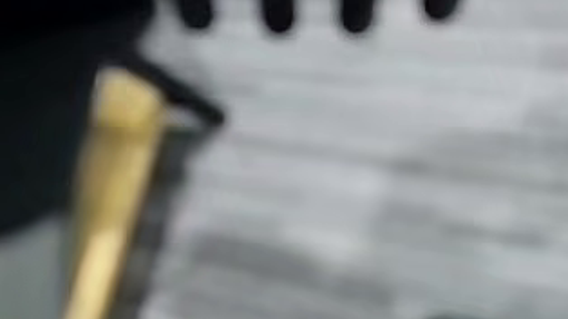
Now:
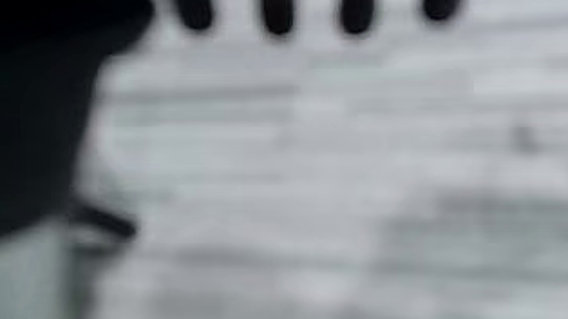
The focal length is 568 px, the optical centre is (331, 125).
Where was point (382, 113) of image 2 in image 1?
[475, 24]
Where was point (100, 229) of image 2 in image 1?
[192, 112]
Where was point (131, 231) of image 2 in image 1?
[219, 118]
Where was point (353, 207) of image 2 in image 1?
[436, 115]
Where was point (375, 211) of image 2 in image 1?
[458, 120]
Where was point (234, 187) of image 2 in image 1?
[319, 86]
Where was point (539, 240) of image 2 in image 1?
out of view
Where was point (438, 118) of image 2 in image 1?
[534, 34]
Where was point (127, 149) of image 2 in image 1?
[217, 41]
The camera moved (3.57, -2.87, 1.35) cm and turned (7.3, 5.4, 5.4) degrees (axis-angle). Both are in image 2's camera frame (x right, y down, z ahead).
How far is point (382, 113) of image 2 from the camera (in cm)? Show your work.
In image 1: (475, 24)
Lens distortion: small
Corrected for the turn = (475, 24) rotated by (-7.3, -5.4, -5.4) degrees = (411, 88)
Parallax in x = 411 − 382 = 29 px
Pixels from centre = 411 − 331 = 80 px
Depth = (focal length × move right − pixels from centre × move ahead) / parallax = (568 × 3.57 − 80 × 1.35) / 29 = (2027.76 − 108) / 29 = 1919.76 / 29 = 66.2 cm
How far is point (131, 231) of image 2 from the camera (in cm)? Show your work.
In image 1: (219, 118)
Lens distortion: small
Corrected for the turn = (219, 118) rotated by (-7.3, -5.4, -5.4) degrees = (164, 205)
Parallax in x = 164 − 131 = 33 px
Pixels from centre = 164 − 331 = -167 px
Depth = (focal length × move right − pixels from centre × move ahead) / parallax = (568 × 3.57 − (-167) × 1.35) / 33 = (2027.76 − (-225.45)) / 33 = 2253.21 / 33 = 68.3 cm
